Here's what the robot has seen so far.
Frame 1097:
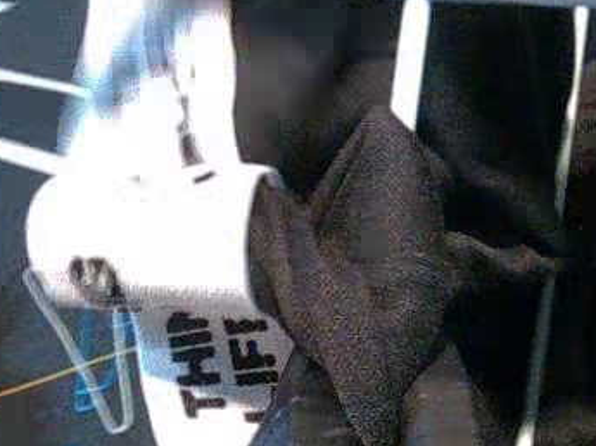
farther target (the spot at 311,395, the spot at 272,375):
The spot at 272,375
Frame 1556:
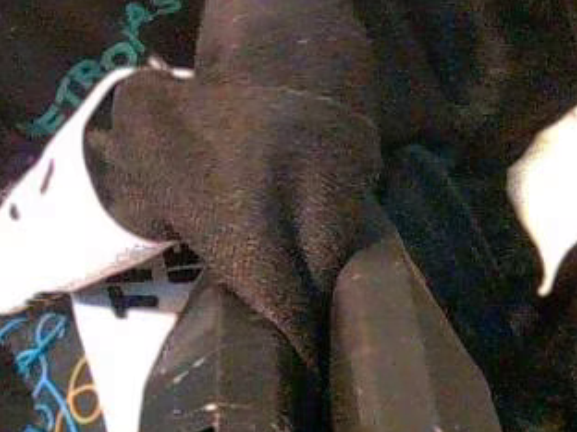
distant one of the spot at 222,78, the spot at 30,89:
The spot at 30,89
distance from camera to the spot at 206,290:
7.8 cm
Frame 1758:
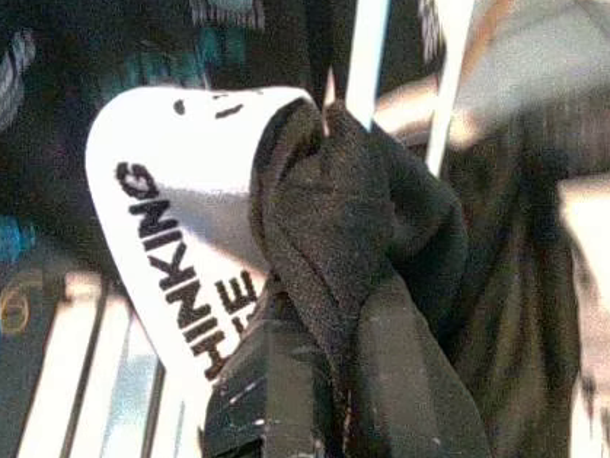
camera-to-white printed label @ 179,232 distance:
12.0 cm
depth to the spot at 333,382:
7.1 cm
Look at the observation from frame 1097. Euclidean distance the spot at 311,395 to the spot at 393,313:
1.3 cm
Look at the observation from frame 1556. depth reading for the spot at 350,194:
7.7 cm
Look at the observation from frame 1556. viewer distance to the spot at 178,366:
7.1 cm
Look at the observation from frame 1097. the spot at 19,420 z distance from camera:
95.0 cm
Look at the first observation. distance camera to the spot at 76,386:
96.8 cm
